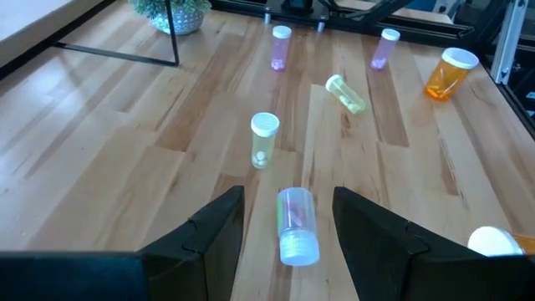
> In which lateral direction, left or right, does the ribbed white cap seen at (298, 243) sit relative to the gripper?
My answer: right.
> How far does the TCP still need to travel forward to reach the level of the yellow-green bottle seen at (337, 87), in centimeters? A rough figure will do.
30 centimeters forward.
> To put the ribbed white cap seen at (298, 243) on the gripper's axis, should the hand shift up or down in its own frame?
Shift down.
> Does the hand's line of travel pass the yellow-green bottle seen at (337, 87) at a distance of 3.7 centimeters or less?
no
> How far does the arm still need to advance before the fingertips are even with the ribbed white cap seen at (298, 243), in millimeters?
Around 86 millimeters to go.
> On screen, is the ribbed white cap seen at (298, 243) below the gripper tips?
Yes.
